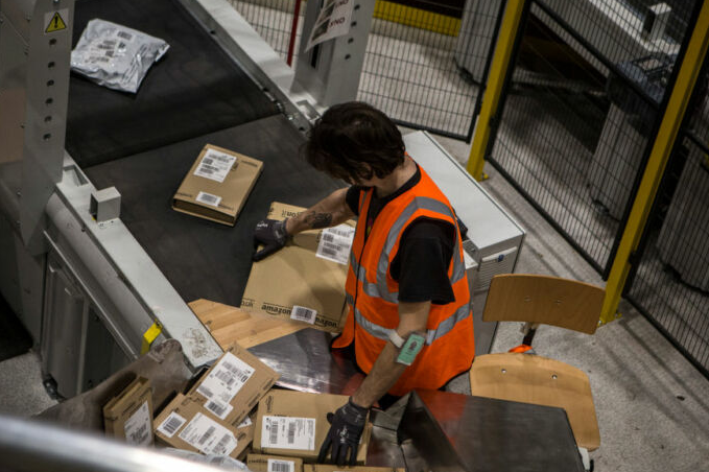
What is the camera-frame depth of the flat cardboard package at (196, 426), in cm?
336.1
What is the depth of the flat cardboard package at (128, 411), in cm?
322.3
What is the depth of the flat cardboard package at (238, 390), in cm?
351.8
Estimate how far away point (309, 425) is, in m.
3.375
